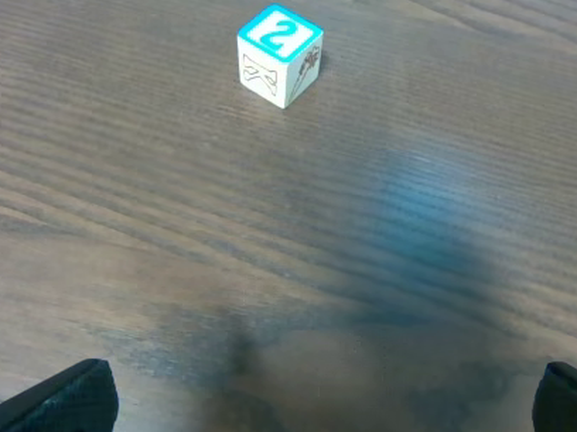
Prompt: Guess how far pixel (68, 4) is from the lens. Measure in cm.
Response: about 25.9 centimetres

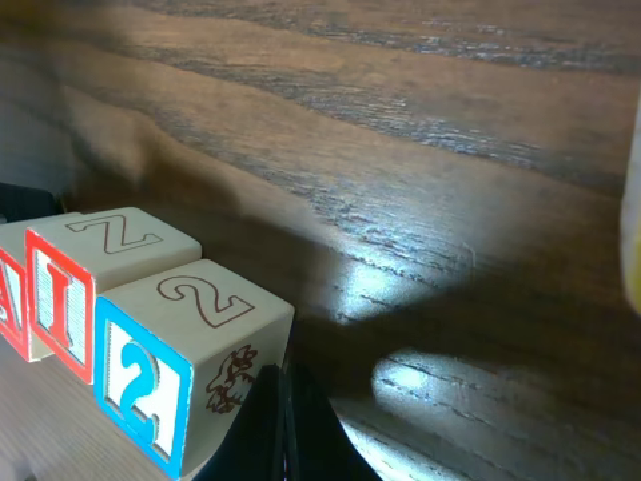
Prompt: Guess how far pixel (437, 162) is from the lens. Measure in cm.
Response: about 7.3 centimetres

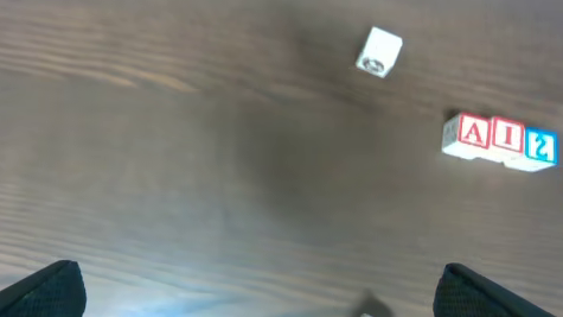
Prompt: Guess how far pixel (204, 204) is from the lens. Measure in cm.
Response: about 34.2 centimetres

